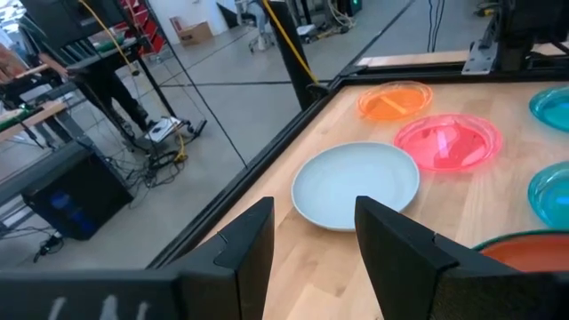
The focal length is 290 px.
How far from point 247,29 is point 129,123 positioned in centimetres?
366.3

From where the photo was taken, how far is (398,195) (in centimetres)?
42.9

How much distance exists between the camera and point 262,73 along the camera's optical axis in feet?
12.498

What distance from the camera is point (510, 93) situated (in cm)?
54.1

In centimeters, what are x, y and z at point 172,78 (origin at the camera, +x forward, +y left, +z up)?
(436.3, 173.5, 127.9)

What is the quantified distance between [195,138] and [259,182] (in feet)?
8.099

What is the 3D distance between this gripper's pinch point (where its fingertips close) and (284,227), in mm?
355

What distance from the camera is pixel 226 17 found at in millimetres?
5798

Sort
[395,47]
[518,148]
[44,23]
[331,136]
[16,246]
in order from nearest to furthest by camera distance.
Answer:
[518,148]
[331,136]
[44,23]
[16,246]
[395,47]

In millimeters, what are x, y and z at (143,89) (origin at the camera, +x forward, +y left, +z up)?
(3559, 1783, 913)

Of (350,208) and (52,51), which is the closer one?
(350,208)

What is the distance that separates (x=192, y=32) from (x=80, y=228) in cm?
471.3

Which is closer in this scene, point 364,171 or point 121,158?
point 364,171

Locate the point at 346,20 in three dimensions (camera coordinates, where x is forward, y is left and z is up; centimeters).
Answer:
(426.9, -88.3, 212.7)

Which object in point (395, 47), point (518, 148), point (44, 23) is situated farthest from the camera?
point (395, 47)

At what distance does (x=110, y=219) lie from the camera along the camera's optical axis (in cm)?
218.8

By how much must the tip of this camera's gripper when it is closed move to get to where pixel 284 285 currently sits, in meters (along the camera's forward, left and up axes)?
(0.265, 0.014, -0.141)

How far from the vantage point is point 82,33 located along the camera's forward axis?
7.011 ft

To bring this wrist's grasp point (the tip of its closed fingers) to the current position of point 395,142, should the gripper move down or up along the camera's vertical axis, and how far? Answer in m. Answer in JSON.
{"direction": "up", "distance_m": 0.056}

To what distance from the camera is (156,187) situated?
2.356 metres

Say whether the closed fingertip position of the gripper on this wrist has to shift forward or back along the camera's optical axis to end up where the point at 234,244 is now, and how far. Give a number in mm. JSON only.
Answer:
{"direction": "back", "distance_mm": 41}

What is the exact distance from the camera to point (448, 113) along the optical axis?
553mm

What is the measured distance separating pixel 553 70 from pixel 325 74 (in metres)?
2.680

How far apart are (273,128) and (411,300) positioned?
8.259 feet

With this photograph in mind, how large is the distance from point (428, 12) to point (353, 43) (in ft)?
3.558

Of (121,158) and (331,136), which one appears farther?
(121,158)

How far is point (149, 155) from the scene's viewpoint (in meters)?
2.687
